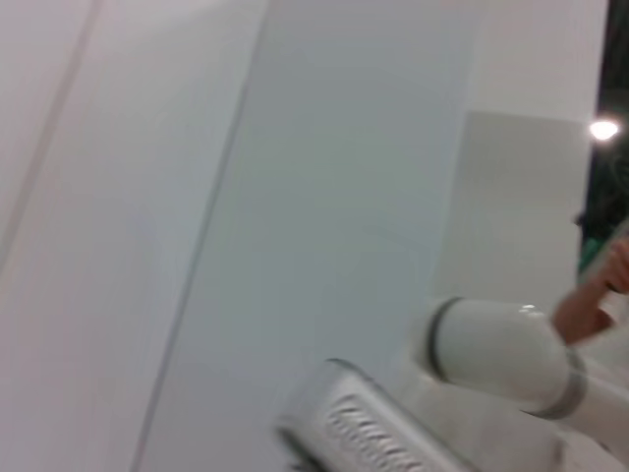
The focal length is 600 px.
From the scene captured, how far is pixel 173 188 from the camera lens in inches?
32.92

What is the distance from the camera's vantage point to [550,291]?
166.7 cm

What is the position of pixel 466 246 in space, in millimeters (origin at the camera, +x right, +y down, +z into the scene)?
(454, 22, 1722)

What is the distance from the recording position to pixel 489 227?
1.730 meters

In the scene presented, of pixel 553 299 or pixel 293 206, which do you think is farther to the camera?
pixel 553 299

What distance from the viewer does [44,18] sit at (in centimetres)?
58.2

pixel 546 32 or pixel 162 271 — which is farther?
pixel 546 32

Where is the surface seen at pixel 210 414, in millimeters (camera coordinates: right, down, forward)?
(-143, 259, 883)

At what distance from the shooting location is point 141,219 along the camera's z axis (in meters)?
0.776

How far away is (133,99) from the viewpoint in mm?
724

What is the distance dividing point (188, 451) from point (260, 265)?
292 mm

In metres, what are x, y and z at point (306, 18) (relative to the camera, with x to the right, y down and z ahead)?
(-0.003, -0.387, 1.058)

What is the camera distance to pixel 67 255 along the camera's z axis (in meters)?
0.656

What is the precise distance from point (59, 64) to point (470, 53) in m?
0.684

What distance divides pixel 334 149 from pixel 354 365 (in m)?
0.348

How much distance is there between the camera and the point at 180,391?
35.24 inches

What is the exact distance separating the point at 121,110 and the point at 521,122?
4.645ft

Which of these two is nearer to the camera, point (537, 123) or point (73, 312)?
point (73, 312)

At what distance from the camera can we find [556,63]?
186.4 cm

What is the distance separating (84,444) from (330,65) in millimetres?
695

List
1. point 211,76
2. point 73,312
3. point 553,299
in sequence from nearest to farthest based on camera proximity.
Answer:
1. point 73,312
2. point 211,76
3. point 553,299

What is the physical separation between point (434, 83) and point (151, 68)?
0.483 metres

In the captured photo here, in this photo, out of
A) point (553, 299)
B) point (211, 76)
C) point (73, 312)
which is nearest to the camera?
point (73, 312)
